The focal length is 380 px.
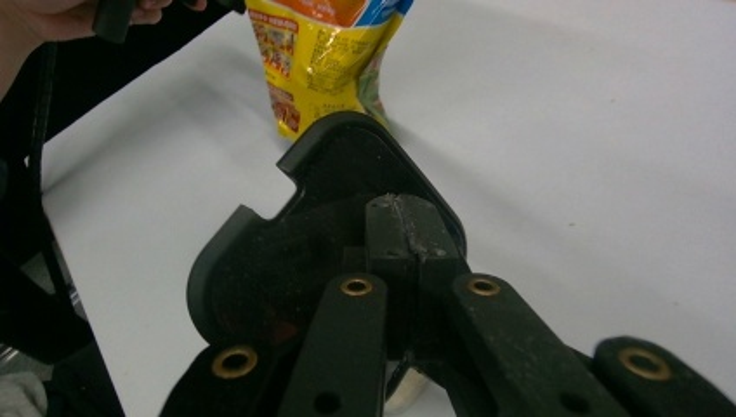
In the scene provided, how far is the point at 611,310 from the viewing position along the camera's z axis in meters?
0.193

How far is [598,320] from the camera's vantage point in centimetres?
19.2

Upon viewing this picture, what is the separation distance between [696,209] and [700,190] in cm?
1.3

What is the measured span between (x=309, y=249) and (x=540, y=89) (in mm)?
247

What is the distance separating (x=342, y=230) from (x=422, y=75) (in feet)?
0.804

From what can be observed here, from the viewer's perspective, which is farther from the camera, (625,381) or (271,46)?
(271,46)

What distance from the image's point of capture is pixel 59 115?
0.465 metres

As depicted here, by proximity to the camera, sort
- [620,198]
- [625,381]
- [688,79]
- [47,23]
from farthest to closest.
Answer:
[47,23] → [688,79] → [620,198] → [625,381]

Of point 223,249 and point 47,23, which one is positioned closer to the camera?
point 223,249

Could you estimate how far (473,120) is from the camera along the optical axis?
286 millimetres

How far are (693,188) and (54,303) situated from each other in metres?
0.586

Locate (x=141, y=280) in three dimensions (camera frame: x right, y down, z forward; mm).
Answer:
(-175, 56, 291)

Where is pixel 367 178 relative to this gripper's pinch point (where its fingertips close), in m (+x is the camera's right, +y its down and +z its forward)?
(-0.009, -0.017, 0.021)

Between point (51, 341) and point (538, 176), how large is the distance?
1.714 ft

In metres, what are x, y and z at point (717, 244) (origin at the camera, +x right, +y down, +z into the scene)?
(0.183, 0.019, 0.196)

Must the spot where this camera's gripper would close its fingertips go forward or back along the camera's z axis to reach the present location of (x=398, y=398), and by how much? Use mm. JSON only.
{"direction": "forward", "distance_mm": 85}

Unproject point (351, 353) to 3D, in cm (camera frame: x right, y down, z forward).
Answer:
(-0.2, 2.2, 5.6)

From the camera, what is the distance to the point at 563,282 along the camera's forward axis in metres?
0.207

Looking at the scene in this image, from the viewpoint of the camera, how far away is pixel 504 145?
266 mm

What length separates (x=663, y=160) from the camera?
0.748 ft

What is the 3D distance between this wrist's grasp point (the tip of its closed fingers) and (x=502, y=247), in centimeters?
13.6

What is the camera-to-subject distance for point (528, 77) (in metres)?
0.294

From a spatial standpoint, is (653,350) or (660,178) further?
(660,178)

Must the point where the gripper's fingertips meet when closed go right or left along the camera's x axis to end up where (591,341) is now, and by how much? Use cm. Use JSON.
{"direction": "right", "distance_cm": 10.3}

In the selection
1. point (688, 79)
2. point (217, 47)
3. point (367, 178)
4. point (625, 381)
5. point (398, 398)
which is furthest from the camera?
point (217, 47)

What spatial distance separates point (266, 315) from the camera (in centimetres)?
10.6
